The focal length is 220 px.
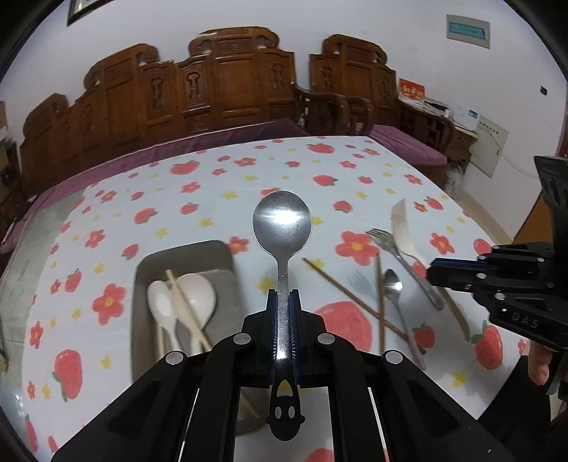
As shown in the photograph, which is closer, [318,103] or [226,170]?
[226,170]

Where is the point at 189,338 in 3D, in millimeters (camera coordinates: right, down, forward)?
(-107, 110, 215)

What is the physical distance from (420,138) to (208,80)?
4.527ft

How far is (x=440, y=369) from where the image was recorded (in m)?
0.181

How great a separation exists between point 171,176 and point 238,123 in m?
0.814

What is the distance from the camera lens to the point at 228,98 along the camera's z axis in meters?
1.016

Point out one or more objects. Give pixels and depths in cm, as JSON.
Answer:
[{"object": "table", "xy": [319, 166], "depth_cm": 50.5}, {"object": "grey tray", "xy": [227, 256], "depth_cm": 25.9}, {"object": "large steel spoon", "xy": [282, 221], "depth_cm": 15.2}, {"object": "steel fork", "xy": [401, 263], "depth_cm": 29.9}, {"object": "small steel spoon", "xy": [392, 284], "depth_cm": 26.2}]

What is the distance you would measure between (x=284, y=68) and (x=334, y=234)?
120.8cm

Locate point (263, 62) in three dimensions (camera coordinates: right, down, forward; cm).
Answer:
(-11.8, -103.6, 94.8)

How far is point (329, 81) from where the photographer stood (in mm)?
1104

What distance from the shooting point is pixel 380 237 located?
32.4 cm

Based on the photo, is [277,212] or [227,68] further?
[227,68]

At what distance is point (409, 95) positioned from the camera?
1.217 m

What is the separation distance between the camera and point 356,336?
225 millimetres

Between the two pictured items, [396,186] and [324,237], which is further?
[396,186]

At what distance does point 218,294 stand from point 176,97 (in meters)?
1.212

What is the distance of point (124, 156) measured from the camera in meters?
0.918

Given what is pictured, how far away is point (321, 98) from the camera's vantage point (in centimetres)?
80.4
